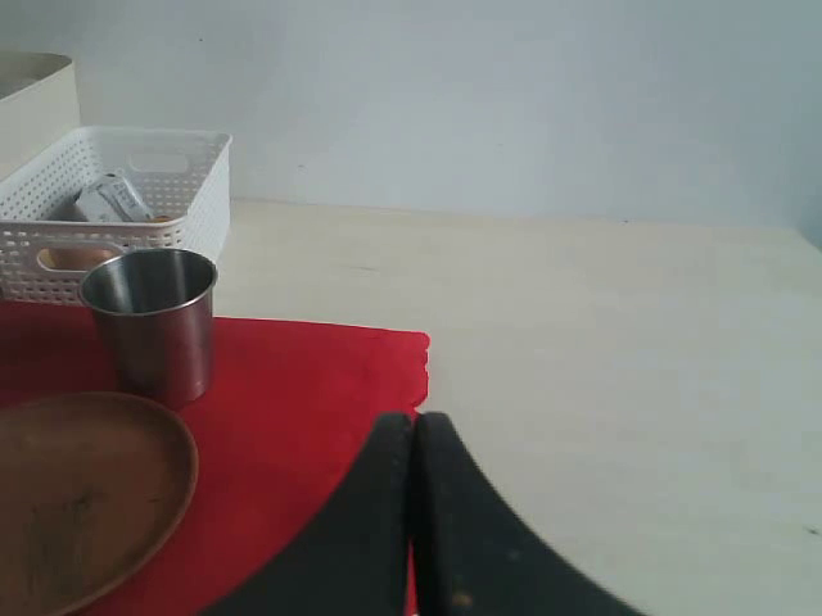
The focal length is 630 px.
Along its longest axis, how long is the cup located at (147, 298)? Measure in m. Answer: ~0.09 metres
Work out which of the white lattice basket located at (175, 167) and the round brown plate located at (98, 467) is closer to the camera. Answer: the round brown plate
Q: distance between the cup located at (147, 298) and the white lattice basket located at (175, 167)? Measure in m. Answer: ~0.25 metres
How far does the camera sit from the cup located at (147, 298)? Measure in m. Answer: ~0.42 metres
